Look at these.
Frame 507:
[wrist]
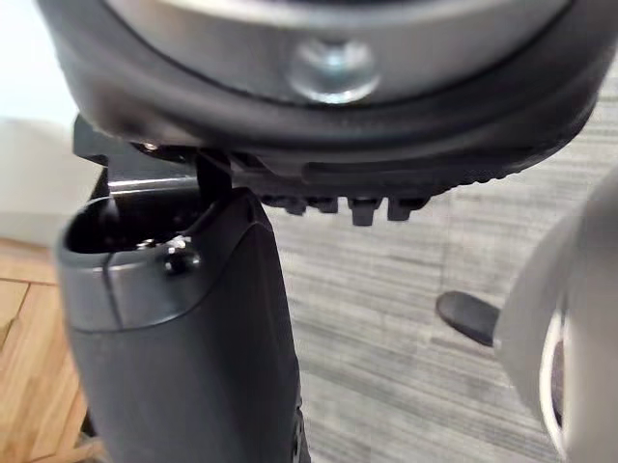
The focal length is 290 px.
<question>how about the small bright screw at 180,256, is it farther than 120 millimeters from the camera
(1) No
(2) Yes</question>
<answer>(1)</answer>
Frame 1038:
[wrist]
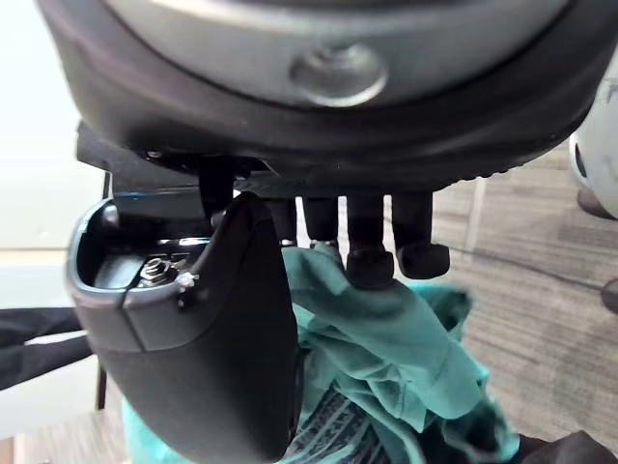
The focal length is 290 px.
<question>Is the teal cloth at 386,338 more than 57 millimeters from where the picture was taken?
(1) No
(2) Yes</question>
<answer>(2)</answer>
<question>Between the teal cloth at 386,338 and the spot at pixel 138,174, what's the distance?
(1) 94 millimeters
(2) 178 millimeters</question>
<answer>(1)</answer>
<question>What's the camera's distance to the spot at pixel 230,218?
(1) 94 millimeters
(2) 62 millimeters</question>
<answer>(2)</answer>
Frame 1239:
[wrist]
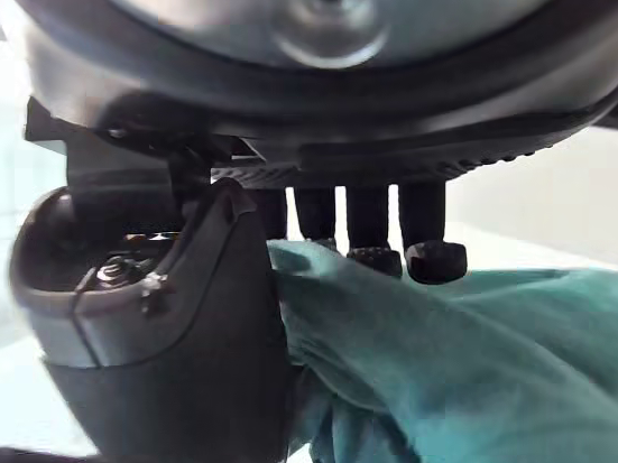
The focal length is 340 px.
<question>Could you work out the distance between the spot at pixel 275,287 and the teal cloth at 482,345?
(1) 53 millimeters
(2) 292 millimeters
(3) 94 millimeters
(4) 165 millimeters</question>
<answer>(1)</answer>
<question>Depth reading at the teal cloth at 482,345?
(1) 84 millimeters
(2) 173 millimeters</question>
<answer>(1)</answer>
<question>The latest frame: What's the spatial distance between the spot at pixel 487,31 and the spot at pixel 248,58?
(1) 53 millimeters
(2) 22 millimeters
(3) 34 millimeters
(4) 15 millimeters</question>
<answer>(3)</answer>
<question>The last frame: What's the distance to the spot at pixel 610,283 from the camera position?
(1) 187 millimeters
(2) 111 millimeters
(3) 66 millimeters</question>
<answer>(2)</answer>
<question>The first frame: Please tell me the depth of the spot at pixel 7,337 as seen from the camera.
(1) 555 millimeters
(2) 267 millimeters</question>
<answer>(1)</answer>
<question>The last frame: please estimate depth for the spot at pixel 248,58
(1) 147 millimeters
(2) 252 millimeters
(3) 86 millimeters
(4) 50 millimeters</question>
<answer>(4)</answer>
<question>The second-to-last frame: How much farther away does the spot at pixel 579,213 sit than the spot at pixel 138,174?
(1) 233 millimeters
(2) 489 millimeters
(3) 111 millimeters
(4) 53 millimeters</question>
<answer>(2)</answer>
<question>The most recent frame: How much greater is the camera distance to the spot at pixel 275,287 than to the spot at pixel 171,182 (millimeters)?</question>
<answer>23 millimeters</answer>
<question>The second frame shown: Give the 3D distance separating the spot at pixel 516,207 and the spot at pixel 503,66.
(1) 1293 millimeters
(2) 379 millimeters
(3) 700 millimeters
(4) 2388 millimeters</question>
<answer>(3)</answer>
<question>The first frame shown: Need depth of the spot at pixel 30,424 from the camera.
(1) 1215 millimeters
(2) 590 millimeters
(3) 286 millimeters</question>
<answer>(2)</answer>
